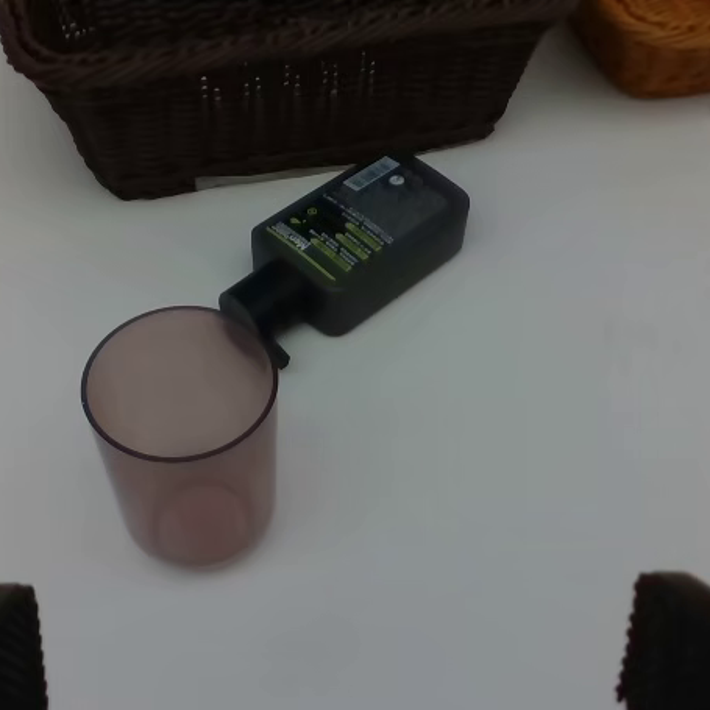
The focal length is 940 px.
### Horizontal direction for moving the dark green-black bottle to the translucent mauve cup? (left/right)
Left

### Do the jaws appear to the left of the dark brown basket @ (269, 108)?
No

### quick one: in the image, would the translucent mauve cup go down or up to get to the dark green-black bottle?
Up

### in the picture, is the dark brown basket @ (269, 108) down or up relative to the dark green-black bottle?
Up

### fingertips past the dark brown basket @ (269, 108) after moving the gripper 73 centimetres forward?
Yes

